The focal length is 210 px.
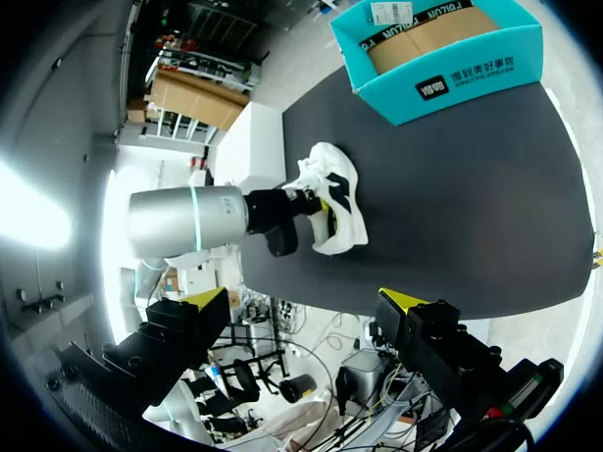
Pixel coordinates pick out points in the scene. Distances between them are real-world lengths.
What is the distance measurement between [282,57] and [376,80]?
3.129 meters

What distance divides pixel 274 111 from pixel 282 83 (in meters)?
2.123

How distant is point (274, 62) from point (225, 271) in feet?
11.752

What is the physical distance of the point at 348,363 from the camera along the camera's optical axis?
3.250 feet

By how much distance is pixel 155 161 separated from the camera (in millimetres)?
4032

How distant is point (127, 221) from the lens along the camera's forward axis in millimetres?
201

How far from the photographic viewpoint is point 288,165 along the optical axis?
68.9 centimetres

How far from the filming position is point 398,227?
1.281ft

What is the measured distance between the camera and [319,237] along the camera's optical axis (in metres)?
0.465

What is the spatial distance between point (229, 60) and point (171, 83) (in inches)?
43.64

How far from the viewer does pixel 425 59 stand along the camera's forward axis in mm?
187

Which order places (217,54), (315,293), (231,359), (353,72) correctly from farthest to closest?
(217,54) > (231,359) > (315,293) > (353,72)

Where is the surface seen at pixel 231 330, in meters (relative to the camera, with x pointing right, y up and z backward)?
(-0.708, -1.071, -1.839)

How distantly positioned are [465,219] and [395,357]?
3.411ft

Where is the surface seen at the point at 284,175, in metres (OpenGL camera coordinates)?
(-0.057, 0.170, -0.694)

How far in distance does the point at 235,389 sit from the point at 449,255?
2701 mm

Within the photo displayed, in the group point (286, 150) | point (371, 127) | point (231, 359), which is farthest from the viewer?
point (231, 359)

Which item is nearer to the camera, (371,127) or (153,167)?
(371,127)

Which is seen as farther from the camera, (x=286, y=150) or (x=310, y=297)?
(x=286, y=150)

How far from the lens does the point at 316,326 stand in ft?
5.343

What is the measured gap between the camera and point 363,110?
1.489 ft

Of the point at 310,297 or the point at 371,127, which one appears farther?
the point at 310,297

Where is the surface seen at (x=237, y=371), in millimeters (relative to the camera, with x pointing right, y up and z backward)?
(-763, -1740, -1955)
